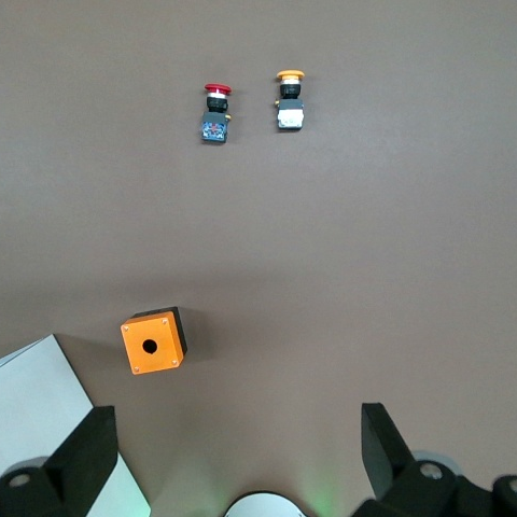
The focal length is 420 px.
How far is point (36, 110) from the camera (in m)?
0.62
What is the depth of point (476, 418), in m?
0.69
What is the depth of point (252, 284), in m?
0.66
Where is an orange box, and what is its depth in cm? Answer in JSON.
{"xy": [152, 334], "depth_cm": 60.7}
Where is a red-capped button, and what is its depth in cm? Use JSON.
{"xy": [214, 88], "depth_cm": 58.3}
